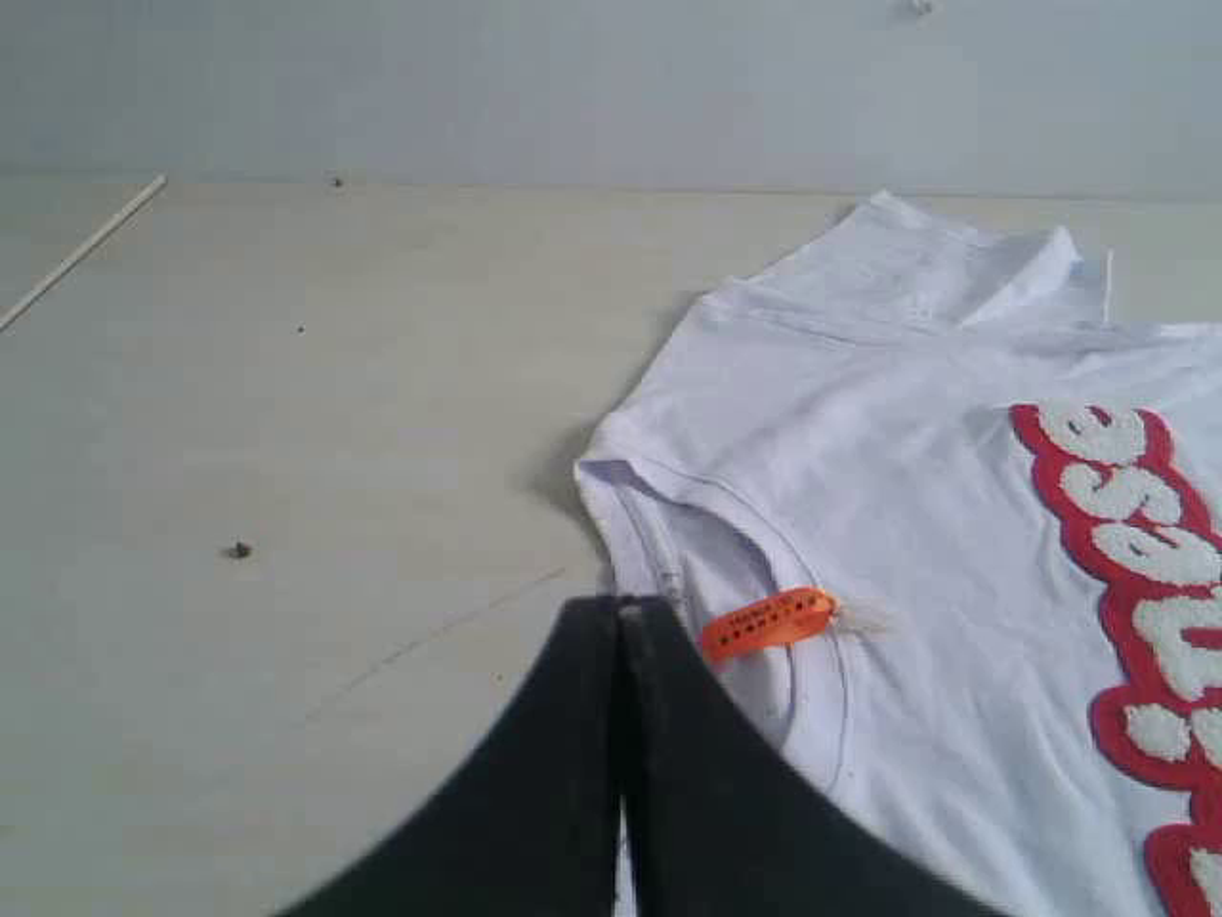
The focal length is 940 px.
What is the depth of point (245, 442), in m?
0.429
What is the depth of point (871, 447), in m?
0.424
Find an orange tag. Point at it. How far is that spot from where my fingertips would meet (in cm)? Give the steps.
Where the fingertips would meet: pixel (620, 666), depth ≈ 12.0 cm
Orange tag: pixel (768, 623), depth ≈ 32.1 cm
Forward = object depth - fingertip depth = 32.1 - 12.0 = 20.1 cm
Right of the fingertips ≈ 5.3 cm
Down from the fingertips ≈ 3.9 cm
Straight-line distance = √(forward² + right² + down²) = √(20.1² + 5.3² + 3.9²) = 21.1 cm
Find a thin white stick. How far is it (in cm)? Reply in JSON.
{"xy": [86, 247], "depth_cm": 58.9}
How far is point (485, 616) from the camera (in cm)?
34.4
